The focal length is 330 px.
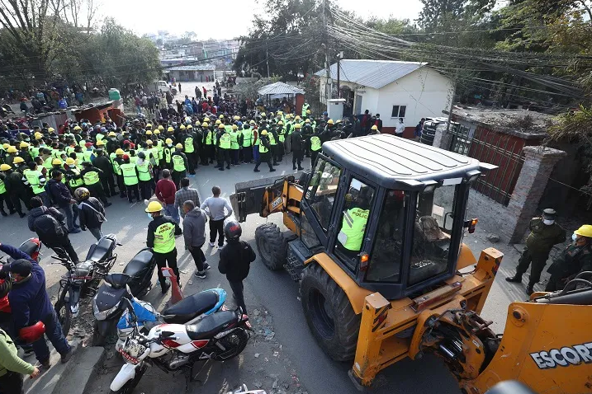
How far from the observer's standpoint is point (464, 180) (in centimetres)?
343

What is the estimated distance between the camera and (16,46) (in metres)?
21.3

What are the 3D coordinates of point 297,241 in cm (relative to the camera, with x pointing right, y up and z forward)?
(2, -75, 555)

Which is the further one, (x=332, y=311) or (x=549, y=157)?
(x=549, y=157)

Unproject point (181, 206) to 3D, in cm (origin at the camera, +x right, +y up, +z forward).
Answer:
(-251, -21, 696)

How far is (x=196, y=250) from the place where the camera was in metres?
5.78

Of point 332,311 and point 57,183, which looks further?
point 57,183

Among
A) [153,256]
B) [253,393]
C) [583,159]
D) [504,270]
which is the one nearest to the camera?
[253,393]

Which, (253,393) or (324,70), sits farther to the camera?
(324,70)

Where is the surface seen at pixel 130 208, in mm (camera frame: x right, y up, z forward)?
(-4518, -326, 8611)

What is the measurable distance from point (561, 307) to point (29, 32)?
98.9 feet

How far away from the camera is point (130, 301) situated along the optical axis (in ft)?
13.9

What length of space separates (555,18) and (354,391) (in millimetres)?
9439

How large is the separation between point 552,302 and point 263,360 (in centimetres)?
321

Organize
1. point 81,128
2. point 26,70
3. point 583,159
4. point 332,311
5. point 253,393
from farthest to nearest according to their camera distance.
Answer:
point 26,70 > point 81,128 > point 583,159 > point 332,311 > point 253,393

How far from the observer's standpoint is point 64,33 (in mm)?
24414

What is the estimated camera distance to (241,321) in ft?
13.3

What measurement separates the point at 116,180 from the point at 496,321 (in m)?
10.2

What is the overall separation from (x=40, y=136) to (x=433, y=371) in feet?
40.4

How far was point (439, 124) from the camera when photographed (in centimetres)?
1034

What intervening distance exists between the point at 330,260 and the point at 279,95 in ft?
59.3

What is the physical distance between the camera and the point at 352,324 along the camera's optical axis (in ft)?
12.1

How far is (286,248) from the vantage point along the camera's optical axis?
5.68 m
